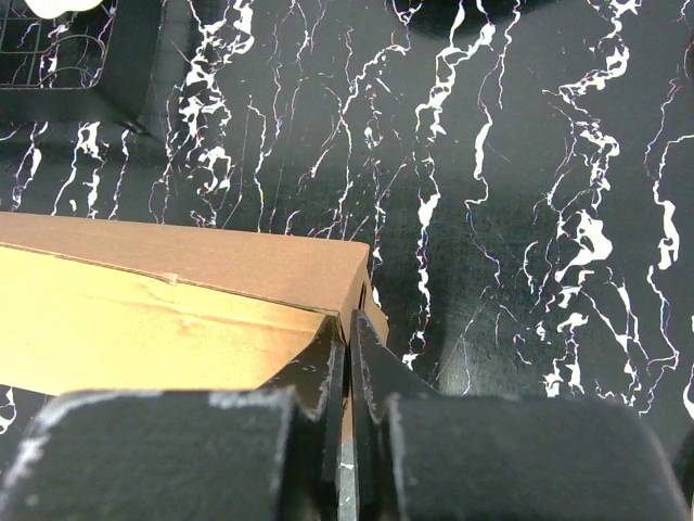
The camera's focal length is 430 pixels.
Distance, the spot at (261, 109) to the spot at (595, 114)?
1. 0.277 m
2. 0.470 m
1
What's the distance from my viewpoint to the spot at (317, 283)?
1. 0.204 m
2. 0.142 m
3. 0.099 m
2
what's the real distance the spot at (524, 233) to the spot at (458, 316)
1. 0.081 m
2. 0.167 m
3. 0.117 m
1
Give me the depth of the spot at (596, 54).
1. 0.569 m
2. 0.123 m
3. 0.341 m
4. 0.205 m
3
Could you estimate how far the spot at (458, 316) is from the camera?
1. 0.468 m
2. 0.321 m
2
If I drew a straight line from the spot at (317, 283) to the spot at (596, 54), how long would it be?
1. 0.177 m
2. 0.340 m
2
